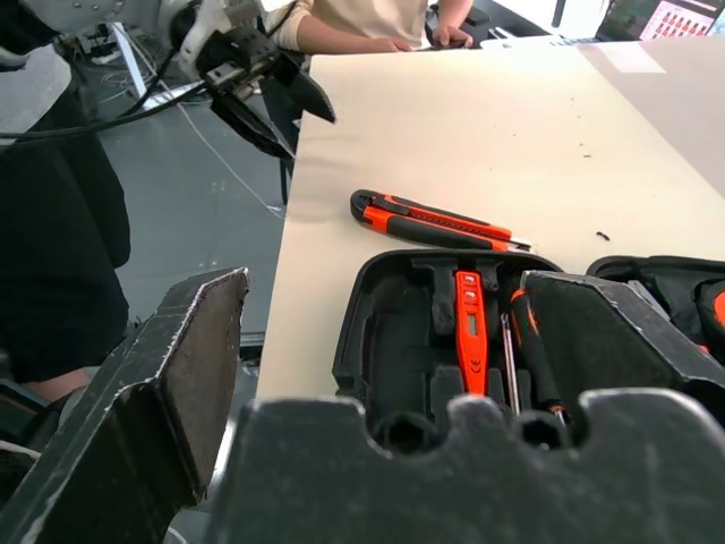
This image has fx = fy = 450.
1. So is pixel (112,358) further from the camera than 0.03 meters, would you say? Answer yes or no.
Yes
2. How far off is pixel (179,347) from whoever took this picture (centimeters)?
6.3 centimeters or so.
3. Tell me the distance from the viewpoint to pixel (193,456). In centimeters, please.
It's about 6.5 centimeters away.
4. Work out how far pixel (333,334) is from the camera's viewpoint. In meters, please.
Approximately 0.293 meters.
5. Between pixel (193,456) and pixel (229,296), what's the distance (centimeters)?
Around 3.3 centimeters.
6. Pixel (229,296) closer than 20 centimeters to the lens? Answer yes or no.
Yes
